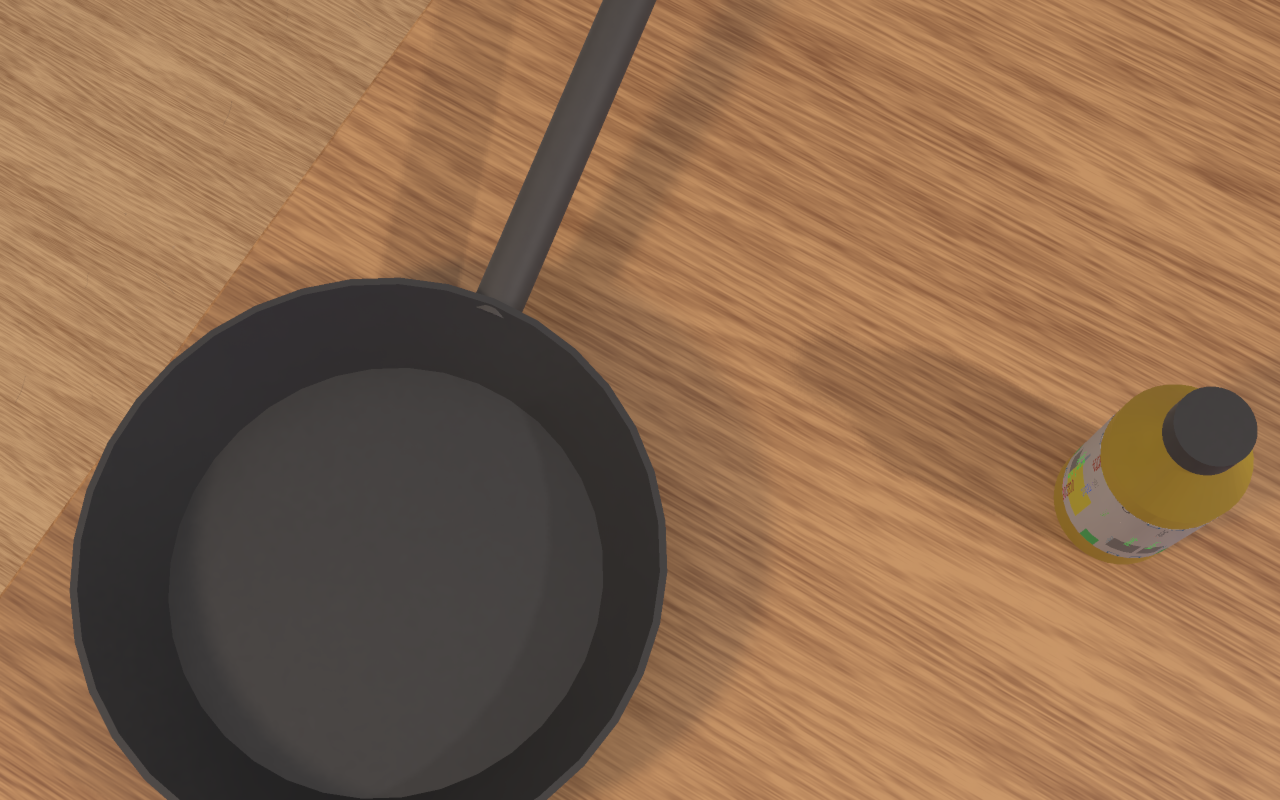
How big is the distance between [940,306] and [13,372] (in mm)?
939

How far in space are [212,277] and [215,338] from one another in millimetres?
749

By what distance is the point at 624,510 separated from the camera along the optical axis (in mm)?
636

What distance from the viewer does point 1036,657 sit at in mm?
641

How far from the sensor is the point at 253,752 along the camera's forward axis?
62.8cm

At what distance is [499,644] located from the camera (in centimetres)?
64.0

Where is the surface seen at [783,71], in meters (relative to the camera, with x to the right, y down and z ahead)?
(0.068, -0.156, 0.723)

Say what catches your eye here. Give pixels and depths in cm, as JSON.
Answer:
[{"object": "bottle", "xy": [1157, 472], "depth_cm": 56.4}]

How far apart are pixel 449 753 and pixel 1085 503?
0.28m

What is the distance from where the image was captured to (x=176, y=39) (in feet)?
4.67

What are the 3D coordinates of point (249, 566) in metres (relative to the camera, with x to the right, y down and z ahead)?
(-0.167, 0.071, 0.651)

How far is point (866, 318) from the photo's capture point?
686 millimetres

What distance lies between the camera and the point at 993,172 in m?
0.71

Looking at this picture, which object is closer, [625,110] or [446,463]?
[446,463]

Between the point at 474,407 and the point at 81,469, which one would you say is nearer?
the point at 474,407

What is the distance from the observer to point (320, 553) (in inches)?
25.68

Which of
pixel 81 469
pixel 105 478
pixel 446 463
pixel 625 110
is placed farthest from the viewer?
pixel 81 469

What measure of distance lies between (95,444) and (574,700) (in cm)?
82.1
